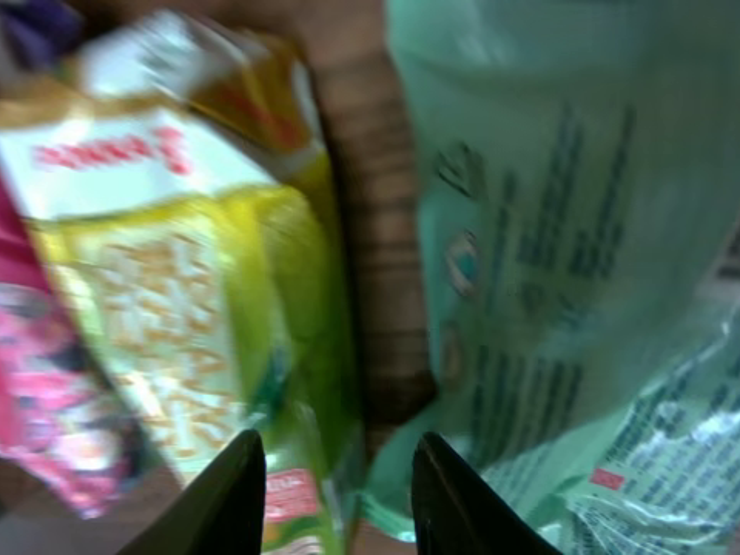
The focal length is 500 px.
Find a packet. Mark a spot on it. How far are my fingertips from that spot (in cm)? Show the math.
Where the fingertips would meet: at (334, 458), depth ≈ 9.5 cm
Packet: at (158, 145), depth ≈ 8.8 cm
Forward = object depth − fingertip depth = 8.8 − 9.5 = -0.7 cm
Right of the fingertips ≈ -3.1 cm
Down from the fingertips ≈ -5.8 cm
Total distance = √(forward² + right² + down²) = √((-0.7)² + (-3.1)² + (-5.8)²) = 6.6 cm
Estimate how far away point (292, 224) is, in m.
0.10
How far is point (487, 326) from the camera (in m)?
0.11
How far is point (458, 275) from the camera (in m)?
0.11
